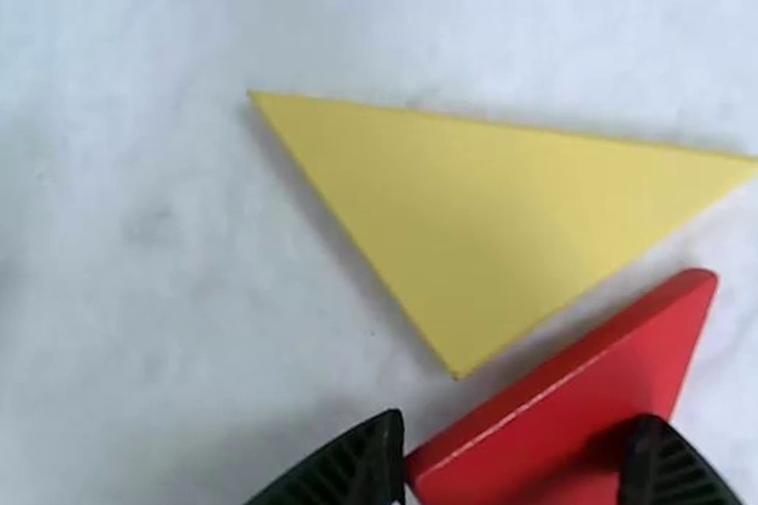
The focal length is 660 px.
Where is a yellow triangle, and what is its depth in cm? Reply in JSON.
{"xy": [488, 223], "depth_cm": 13.3}
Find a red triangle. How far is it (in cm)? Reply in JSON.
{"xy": [517, 484], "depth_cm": 12.8}
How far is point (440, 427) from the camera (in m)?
0.147
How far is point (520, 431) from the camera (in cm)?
12.5
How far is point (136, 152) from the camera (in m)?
0.147
